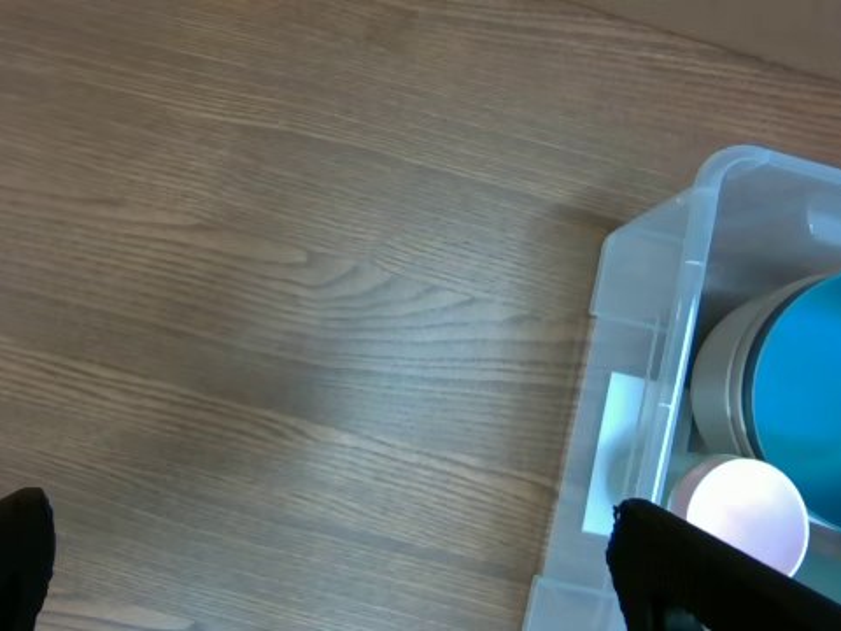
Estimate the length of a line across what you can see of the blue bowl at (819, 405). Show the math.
Real size ≈ 16.0 cm
Edge pixels: (819, 283), (819, 519)
Apparent size = 519 - 283 = 236 px
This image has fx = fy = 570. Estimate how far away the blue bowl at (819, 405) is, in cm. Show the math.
Distance from the camera = focal length · real size / apparent size = 570 · 16.0 / 236 = 38.6 cm
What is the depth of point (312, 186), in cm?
43.8
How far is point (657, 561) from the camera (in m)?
0.082
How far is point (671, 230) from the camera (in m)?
0.349
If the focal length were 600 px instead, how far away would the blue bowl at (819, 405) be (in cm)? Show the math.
Distance from the camera = focal length · real size / apparent size = 600 · 16.0 / 236 = 40.7 cm
